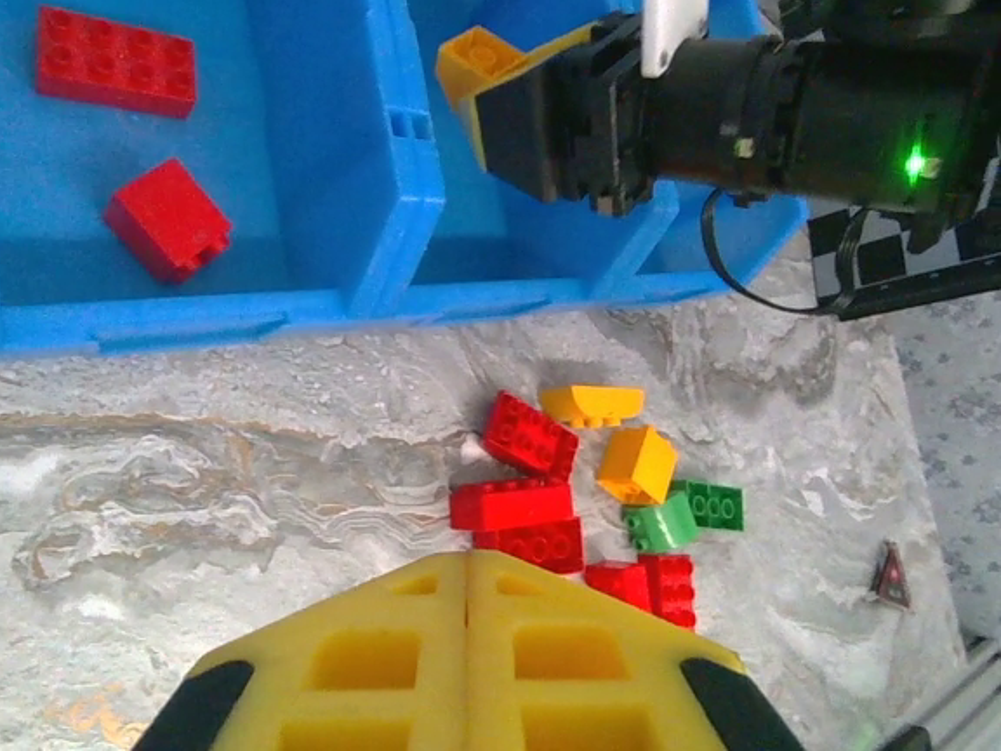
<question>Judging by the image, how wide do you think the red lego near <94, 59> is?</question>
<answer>0.036 metres.</answer>
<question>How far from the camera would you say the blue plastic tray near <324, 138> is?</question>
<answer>0.305 metres.</answer>
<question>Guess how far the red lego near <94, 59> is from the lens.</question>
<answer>0.293 metres.</answer>
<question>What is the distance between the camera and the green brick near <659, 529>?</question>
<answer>0.434 metres.</answer>
